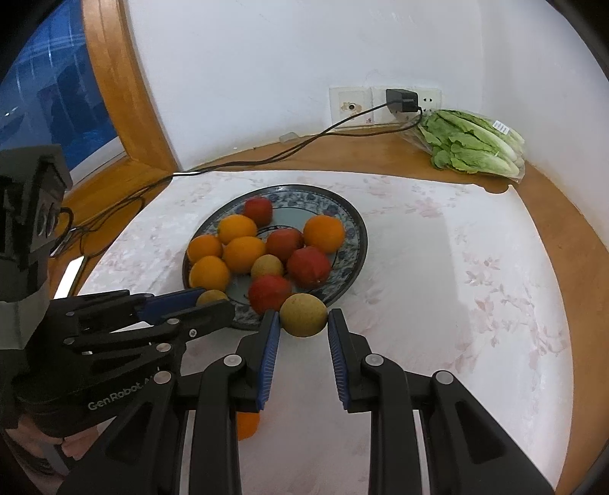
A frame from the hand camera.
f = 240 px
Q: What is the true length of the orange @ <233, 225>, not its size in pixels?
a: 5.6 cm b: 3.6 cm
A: b: 3.6 cm
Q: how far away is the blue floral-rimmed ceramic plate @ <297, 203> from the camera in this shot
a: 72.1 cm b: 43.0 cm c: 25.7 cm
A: c: 25.7 cm
